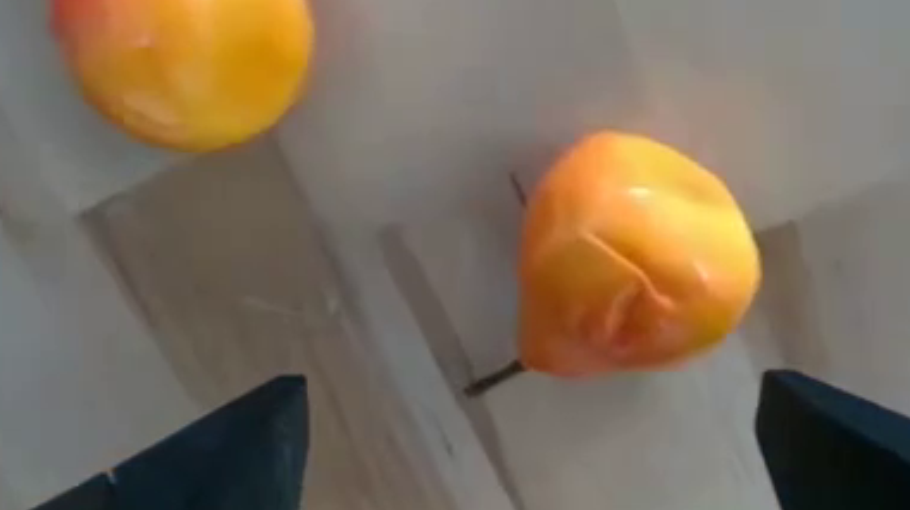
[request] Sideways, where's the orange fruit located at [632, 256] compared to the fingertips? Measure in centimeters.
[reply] 0.8 centimeters right
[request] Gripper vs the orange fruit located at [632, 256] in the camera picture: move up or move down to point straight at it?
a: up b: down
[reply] a
